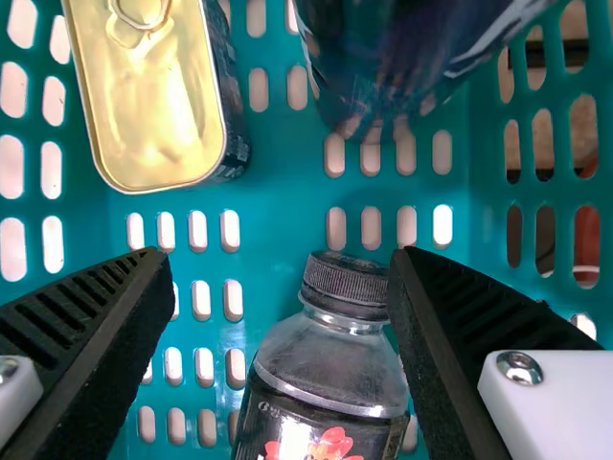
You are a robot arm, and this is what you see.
At what distance from the camera does the bottle located at x=327, y=373 appear in millimetres? Roughly is fine. Spell it out.

One hundred thirty-six millimetres

At what distance from the camera does the gold tin located at x=153, y=96 appear in millimetres? Roughly is fine. Spell it out.

One hundred forty-six millimetres

At what distance from the camera does the surface at x=132, y=411 appear in millimetres? Roughly is fine. Spell it out.

Two hundred thirteen millimetres

At what distance from the camera does the surface at x=255, y=294 appear in millimetres? Roughly is fine. Spell it out.

Two hundred millimetres

At what distance from the camera does the surface at x=351, y=436 appear in millimetres? Roughly is fine. Spell it out.

One hundred twenty-nine millimetres

At what distance from the camera does the surface at x=190, y=177 appear in millimetres? Roughly is fine. Spell it out.

One hundred forty-six millimetres

what's the real distance the bottle located at x=327, y=373 to the gold tin located at x=153, y=96
Measure in millimetres. Roughly is fine. Spell it out.

One hundred twenty-five millimetres

